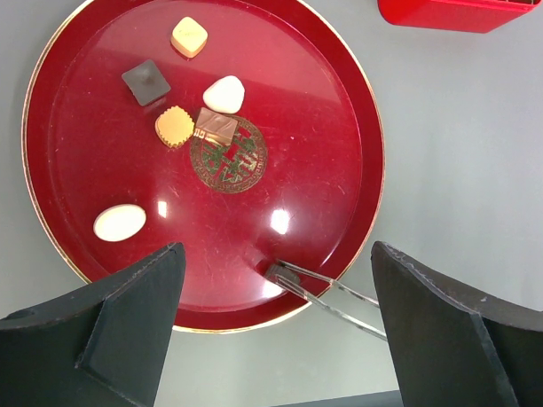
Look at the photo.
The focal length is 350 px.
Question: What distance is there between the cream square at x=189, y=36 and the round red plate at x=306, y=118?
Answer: 12.6 cm

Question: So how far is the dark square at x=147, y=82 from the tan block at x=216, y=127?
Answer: 6.3 cm

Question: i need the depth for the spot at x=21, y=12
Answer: 25.7 cm

